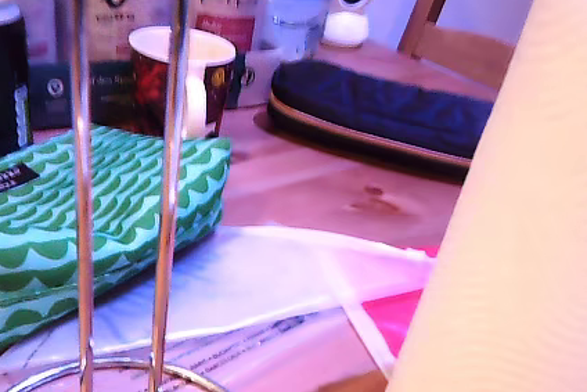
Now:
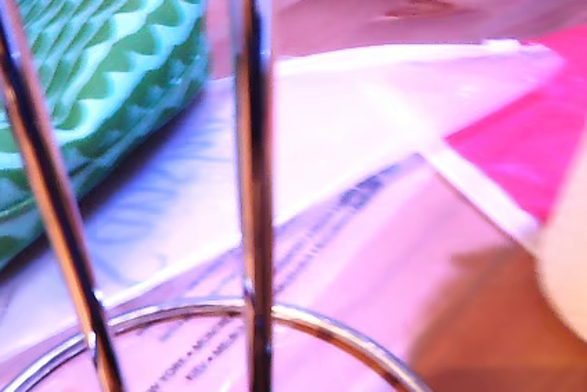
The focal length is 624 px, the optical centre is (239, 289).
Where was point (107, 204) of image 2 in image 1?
[131, 291]
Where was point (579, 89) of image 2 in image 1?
hidden
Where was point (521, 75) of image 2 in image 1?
[421, 276]
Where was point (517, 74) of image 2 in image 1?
[418, 274]
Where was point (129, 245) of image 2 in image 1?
[140, 320]
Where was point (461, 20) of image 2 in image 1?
[400, 221]
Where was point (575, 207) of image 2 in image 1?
[401, 354]
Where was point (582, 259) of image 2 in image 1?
[400, 386]
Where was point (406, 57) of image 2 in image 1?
[351, 240]
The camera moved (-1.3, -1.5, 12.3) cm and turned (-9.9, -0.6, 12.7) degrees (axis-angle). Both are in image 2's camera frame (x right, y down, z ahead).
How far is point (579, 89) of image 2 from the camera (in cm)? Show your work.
In image 1: hidden, so can't triangulate
Depth by eye: about 27.2 cm
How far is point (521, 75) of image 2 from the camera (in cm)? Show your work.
In image 1: (421, 276)
Lens distortion: small
Without the rotation = (421, 276) rotated by (9.9, 0.6, -12.7) degrees = (413, 125)
Parallax in x = 413 - 521 = -108 px
Pixels from centre = 413 - 239 = 174 px
Depth = (focal length * move right - pixels from centre * move ahead) / parallax = (624 * (-1.3) - 174 * 12.3) / (-108) = (-811.2 - 2140.2) / (-108) = -2951.4 / (-108) = 27.3 cm
